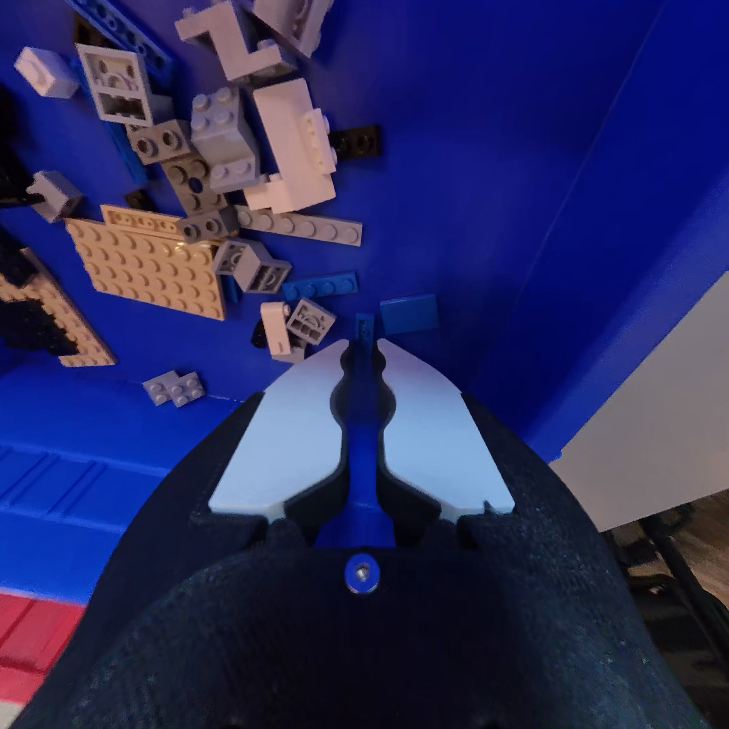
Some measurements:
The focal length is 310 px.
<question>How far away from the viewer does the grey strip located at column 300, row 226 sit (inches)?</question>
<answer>4.5 inches</answer>
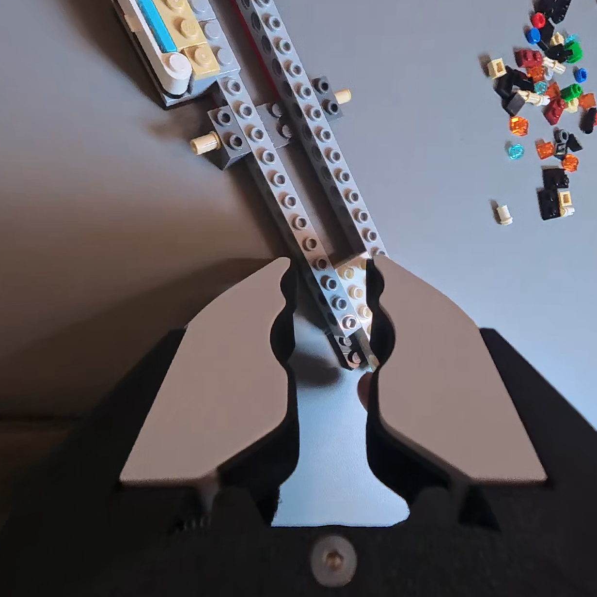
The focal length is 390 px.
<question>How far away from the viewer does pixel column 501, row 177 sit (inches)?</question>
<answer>7.6 inches</answer>
